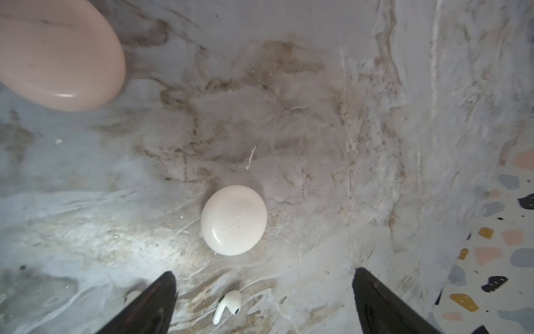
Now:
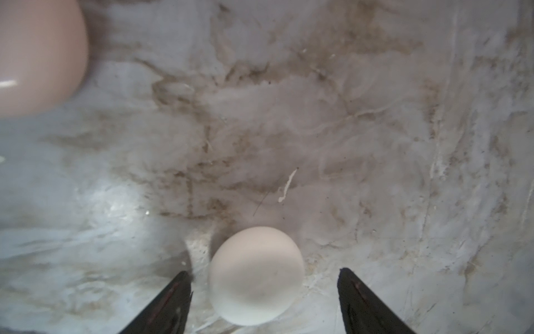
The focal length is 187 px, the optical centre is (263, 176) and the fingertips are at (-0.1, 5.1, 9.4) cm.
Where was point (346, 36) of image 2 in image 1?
[277, 63]
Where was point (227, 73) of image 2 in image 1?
[206, 85]
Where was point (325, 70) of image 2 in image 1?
[267, 82]
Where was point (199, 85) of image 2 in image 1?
[189, 92]
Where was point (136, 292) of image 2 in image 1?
[147, 242]
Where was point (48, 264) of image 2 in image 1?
[84, 219]
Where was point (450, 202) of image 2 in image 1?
[365, 169]
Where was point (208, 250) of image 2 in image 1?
[199, 206]
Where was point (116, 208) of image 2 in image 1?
[135, 175]
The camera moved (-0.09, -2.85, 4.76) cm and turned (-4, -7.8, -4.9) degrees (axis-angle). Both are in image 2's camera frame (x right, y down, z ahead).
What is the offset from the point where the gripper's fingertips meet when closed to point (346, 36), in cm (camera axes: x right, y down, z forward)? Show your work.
Match in image 1: (277, 63)
Lens distortion: small
With the camera's turn undone = (277, 63) rotated by (4, 7.8, 4.9) degrees = (315, 44)
Parallax in x = 315 - 346 = -31 px
Pixels from centre = 315 - 263 = 52 px
Depth = (focal length * move right - pixels from centre * move ahead) / parallax = (187 * (-0.09) - 52 * 4.76) / (-31) = (-16.83 - 247.52) / (-31) = -264.35 / (-31) = 8.5 cm
Right of the camera ~ 3.8 cm
Down from the camera ~ -6.0 cm
Offset = (right, down, depth) - fingertips = (3.8, -6.0, 8.5) - (-0.1, 5.1, 9.4) = (3.9, -11.1, -0.9) cm
Between the fingers? no
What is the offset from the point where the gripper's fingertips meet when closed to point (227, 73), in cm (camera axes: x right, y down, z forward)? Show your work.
Match in image 1: (206, 85)
Lens distortion: small, but non-square pixels can throw off triangulation
Depth ~ 7.6 cm
Right of the camera ~ -1.4 cm
Down from the camera ~ -3.9 cm
Offset = (right, down, depth) - fingertips = (-1.4, -3.9, 7.6) - (-0.1, 5.1, 9.4) = (-1.3, -9.0, -1.8) cm
Between the fingers? no
